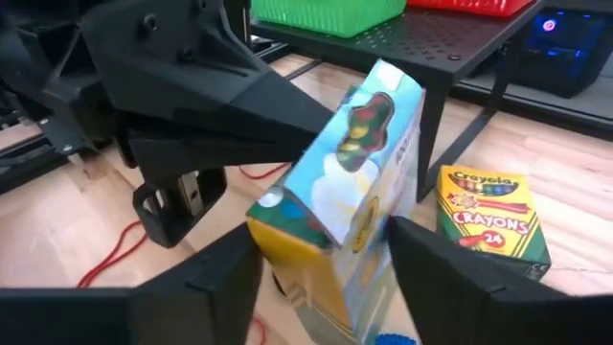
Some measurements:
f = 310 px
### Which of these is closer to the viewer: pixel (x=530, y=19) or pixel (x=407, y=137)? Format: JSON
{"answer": "pixel (x=407, y=137)"}

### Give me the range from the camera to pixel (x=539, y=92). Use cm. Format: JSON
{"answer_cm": 40.5}

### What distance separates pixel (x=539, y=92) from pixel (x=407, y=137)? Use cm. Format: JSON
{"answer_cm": 42.8}

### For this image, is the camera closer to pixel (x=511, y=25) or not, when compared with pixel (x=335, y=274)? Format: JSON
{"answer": false}

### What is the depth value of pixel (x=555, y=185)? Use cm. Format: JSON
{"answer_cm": 30.3}

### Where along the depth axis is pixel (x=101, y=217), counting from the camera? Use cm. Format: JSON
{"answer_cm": 32.5}

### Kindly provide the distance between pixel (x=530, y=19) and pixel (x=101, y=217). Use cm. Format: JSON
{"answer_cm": 47.4}

